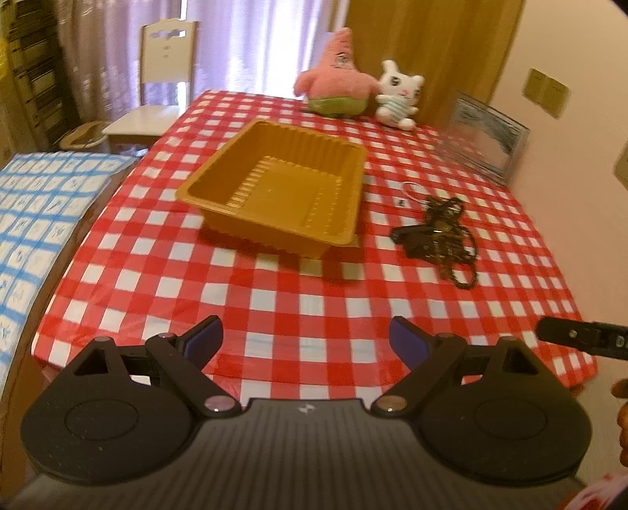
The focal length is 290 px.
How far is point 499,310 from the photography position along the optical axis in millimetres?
360

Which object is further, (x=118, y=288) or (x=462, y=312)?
(x=462, y=312)

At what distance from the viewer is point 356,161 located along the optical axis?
0.471m

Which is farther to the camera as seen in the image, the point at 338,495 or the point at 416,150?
the point at 416,150

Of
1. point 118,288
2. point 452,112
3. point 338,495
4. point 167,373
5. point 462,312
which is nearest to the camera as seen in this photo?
point 338,495

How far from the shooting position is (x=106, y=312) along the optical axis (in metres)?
0.267

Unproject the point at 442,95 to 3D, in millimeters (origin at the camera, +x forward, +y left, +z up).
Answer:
(738, -419, 470)

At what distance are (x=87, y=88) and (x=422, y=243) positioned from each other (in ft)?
7.454

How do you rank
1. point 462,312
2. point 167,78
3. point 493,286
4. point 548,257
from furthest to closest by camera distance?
point 167,78
point 548,257
point 493,286
point 462,312

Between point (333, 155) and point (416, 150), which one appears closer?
point (333, 155)

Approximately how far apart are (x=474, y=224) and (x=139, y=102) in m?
1.856

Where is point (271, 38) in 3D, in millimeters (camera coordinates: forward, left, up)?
(1299, 191, 1154)

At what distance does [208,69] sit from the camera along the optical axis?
1.385m

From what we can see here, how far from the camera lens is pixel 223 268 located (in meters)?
0.341

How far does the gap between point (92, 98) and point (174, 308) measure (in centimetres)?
212.4

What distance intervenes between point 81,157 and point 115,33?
0.994m

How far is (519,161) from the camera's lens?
0.609 meters

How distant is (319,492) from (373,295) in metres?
0.326

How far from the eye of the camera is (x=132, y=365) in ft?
0.265

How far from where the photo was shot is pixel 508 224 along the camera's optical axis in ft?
1.720

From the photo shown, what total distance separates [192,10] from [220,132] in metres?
1.271

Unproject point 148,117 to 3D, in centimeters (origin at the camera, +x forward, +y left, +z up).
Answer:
(132.9, 86.6, 72.1)

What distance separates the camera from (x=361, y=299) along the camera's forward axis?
0.344 m
